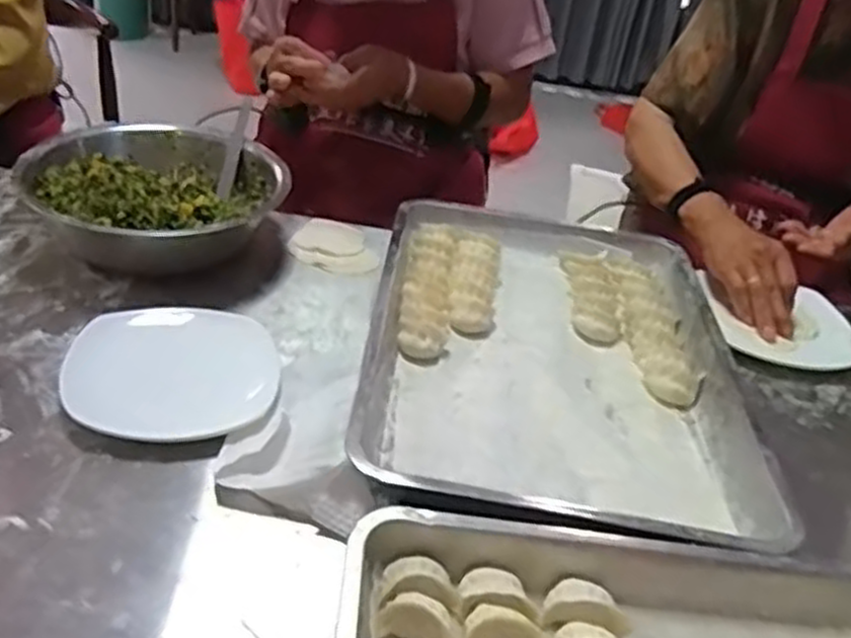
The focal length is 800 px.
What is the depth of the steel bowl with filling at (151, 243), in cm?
89.9
